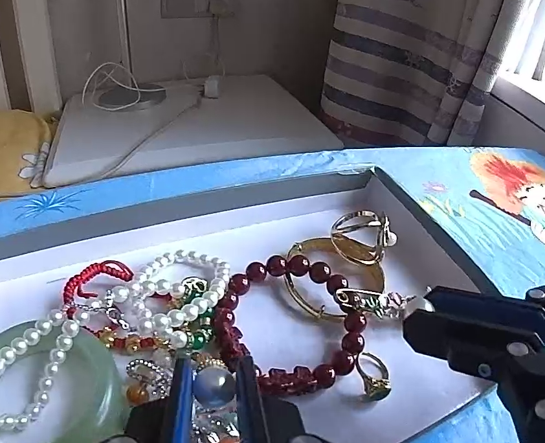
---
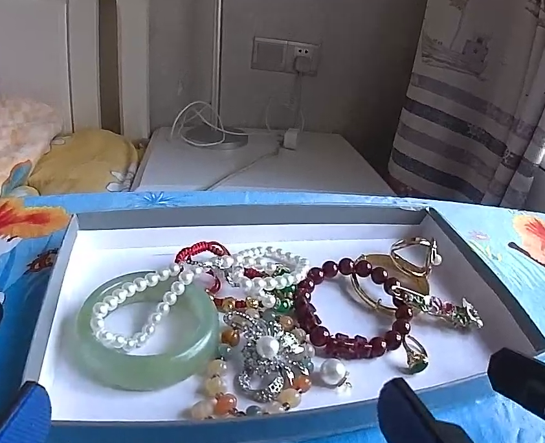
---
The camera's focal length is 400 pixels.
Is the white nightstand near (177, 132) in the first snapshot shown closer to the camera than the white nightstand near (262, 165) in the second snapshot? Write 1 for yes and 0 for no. 1
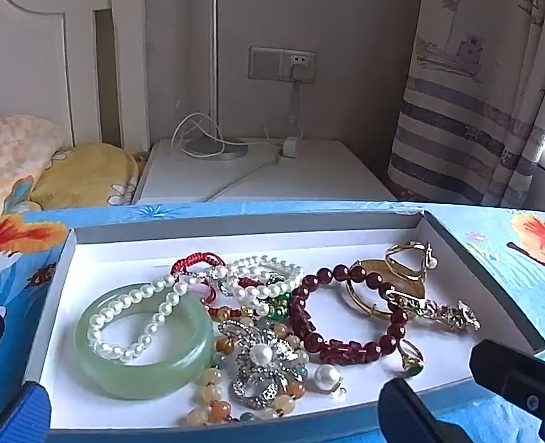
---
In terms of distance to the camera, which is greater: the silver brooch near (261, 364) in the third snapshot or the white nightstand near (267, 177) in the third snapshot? The white nightstand
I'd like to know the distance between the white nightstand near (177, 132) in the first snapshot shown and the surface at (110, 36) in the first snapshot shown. 368 millimeters
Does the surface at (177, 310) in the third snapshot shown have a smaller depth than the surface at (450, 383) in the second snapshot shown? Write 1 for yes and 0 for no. 0
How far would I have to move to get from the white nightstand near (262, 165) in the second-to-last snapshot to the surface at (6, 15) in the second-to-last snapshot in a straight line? 755 millimeters
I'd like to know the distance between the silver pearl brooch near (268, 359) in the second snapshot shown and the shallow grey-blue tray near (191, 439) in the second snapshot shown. 61 millimeters
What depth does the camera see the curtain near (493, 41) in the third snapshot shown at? 676 millimeters
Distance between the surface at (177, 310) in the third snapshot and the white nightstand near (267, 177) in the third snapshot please 606 millimeters
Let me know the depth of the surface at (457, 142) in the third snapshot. 772 millimeters
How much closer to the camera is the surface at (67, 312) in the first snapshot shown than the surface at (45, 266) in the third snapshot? 100 millimeters
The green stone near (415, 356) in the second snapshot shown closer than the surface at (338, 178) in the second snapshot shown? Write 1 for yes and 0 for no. 1
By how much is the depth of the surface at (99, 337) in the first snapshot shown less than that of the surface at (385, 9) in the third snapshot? 776 millimeters
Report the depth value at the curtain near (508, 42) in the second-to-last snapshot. 655 millimeters
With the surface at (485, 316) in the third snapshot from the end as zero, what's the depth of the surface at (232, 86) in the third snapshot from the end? 755 millimeters
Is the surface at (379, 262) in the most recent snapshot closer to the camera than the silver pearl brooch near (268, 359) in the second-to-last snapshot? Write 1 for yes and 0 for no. 0
